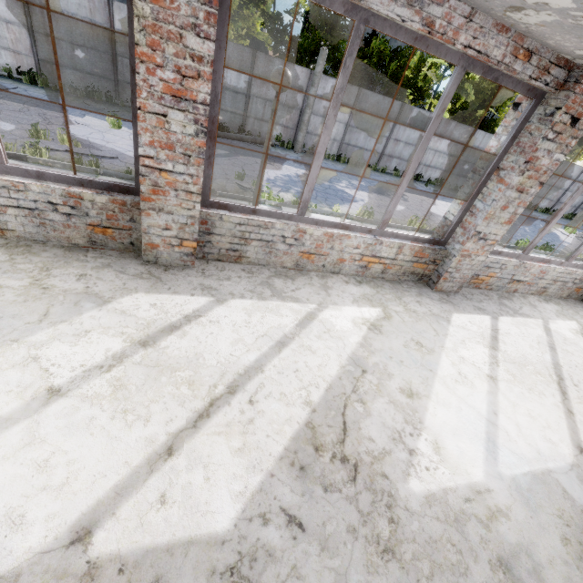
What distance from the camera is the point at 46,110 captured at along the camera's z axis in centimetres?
1048

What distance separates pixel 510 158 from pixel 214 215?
4.02m

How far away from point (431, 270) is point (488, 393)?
7.32ft

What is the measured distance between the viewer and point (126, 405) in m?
2.20

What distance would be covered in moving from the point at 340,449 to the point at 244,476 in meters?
0.80

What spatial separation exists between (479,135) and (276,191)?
670 inches

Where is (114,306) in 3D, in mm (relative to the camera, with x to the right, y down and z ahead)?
(-1765, 150, 2904)

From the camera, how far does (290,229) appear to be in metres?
3.90

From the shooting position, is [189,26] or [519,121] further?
[519,121]

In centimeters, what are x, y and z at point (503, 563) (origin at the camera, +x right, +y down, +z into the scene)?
(150, 192, 206)

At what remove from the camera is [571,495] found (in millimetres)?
2641

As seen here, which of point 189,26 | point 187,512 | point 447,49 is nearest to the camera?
point 187,512

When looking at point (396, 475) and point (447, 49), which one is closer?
point (396, 475)

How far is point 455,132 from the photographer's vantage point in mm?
18812

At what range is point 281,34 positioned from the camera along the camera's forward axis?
1812cm

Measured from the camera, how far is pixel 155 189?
3031 mm

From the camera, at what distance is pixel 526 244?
13.1 metres

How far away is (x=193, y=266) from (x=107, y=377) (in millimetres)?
1730

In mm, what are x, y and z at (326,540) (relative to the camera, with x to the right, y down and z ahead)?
(227, 1614, 1889)

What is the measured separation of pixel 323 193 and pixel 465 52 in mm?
8855

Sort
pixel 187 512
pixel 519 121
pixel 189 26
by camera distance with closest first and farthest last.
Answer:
pixel 187 512, pixel 189 26, pixel 519 121

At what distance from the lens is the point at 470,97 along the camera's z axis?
58.8 ft

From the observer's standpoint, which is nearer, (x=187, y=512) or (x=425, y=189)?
(x=187, y=512)
